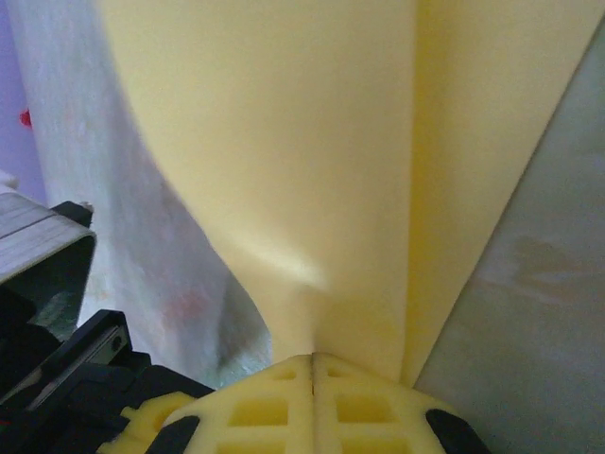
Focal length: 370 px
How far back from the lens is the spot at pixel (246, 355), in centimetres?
13.1 centimetres

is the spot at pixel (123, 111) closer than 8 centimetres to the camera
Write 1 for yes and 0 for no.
0

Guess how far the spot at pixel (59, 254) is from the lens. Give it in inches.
3.6 inches

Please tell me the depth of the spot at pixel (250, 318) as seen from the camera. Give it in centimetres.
12.3 centimetres

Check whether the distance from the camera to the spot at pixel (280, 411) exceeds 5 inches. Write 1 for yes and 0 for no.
0

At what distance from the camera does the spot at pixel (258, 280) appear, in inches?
4.2 inches

